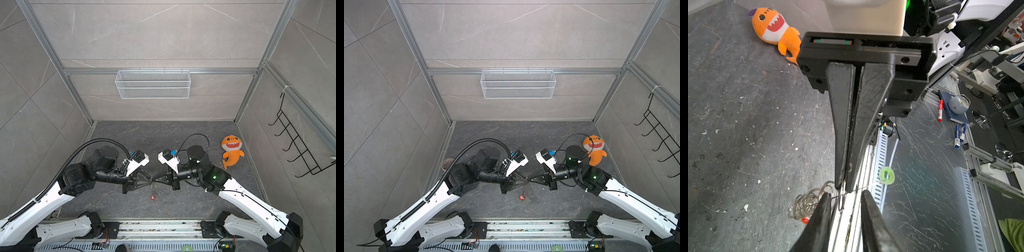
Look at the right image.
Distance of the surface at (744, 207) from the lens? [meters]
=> 0.303
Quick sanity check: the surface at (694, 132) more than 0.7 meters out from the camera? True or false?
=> false
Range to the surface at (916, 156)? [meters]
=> 0.557
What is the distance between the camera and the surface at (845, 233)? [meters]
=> 0.360
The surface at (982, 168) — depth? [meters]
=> 0.665
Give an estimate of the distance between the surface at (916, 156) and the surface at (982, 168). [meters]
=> 0.345
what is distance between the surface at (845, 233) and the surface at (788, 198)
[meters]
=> 0.161
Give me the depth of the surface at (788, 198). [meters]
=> 0.342
